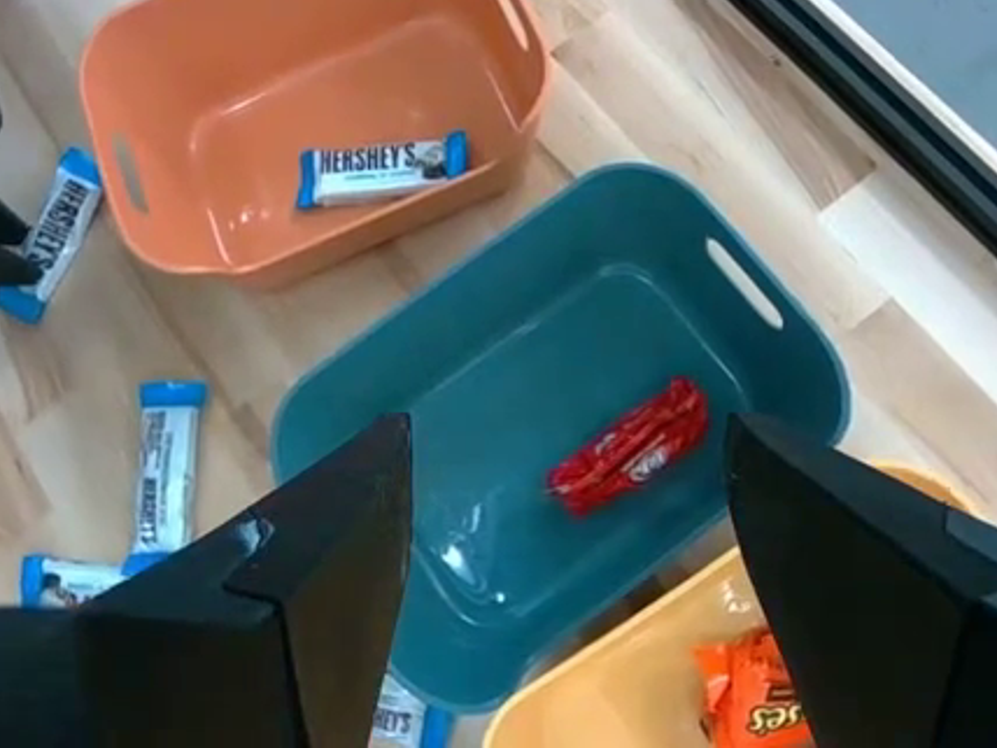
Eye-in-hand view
Up-down offset from the TCP line to the orange-wrapped candy at pixel (751,704), per the wrist camera, in inches? Answer in JSON. Positive means up. Answer: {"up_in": -7.6}
left or right of the jaws: the red candy at pixel (653,434)
Answer in JSON. Answer: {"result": "right"}
The orange-wrapped candy at pixel (751,704), left of the hand or right of it? Answer in JSON. Answer: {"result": "right"}
Left or right of the claw is the teal bin at pixel (597,306)? Answer in JSON. Answer: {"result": "right"}
